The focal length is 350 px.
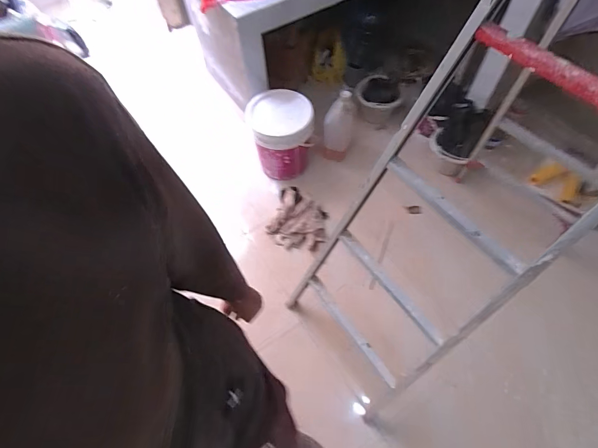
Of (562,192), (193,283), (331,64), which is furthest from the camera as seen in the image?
(331,64)

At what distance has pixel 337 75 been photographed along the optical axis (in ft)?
6.840

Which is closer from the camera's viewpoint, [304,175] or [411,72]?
[304,175]

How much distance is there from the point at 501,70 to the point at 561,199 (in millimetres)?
652

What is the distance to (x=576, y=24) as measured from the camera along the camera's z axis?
4.181ft

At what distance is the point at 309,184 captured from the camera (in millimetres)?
1777

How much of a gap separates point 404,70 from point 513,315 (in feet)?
5.031

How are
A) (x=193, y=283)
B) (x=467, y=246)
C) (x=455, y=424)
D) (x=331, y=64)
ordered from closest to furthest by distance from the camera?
(x=193, y=283) → (x=455, y=424) → (x=467, y=246) → (x=331, y=64)

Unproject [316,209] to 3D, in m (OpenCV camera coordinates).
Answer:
(0.080, -0.068, 1.606)

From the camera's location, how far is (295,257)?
1554 millimetres

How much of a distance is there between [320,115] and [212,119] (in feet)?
2.361

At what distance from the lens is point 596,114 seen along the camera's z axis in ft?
4.848

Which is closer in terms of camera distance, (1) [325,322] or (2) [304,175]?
(1) [325,322]

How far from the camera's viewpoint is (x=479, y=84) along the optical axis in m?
1.559

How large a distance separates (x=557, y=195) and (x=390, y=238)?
79.3cm

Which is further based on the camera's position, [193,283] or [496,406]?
[496,406]

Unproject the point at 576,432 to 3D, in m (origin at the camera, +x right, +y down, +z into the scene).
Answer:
(0.987, 0.743, 1.230)

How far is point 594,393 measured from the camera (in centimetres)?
131.4

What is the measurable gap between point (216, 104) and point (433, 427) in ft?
6.566

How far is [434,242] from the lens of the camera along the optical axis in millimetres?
1509

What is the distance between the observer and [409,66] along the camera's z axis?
2.130 metres

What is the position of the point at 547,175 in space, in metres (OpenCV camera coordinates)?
(1.150, -0.227, 1.598)

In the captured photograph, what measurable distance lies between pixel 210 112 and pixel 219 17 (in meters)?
0.902
